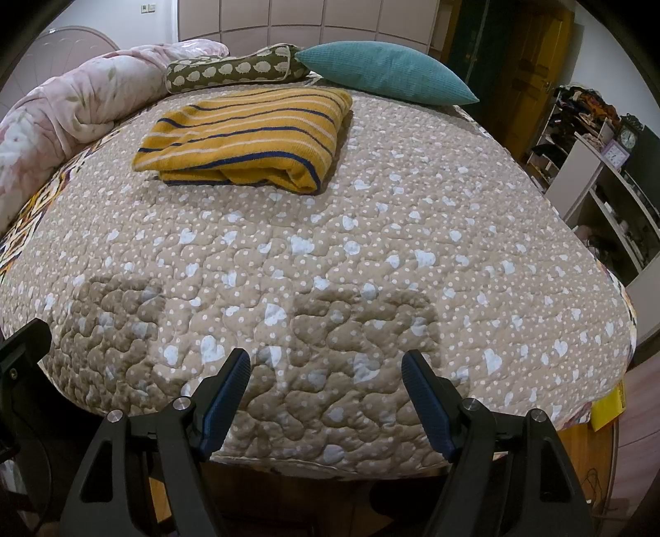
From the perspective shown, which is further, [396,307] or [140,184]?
[140,184]

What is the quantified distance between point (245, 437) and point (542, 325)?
0.832 feet

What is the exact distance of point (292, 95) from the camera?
0.237 meters

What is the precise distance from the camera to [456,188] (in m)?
0.261

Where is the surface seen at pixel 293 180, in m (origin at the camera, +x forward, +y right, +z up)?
(0.204, -0.028, 0.089)

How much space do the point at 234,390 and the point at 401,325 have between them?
0.113m

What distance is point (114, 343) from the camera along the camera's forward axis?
130 mm

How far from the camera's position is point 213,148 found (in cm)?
19.6

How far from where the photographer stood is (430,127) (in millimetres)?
379

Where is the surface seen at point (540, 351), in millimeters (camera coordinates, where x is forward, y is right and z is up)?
(154, 183, -57)

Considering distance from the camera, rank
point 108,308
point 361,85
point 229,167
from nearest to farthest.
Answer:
point 108,308, point 229,167, point 361,85

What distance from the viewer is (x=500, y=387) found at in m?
0.140

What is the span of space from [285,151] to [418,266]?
141 millimetres

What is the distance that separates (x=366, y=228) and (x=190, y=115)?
257mm

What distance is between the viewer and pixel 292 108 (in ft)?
0.710

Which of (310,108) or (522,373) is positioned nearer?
(522,373)

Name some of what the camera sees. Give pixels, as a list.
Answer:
- small clock (627, 138)

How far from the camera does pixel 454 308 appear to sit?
0.172m
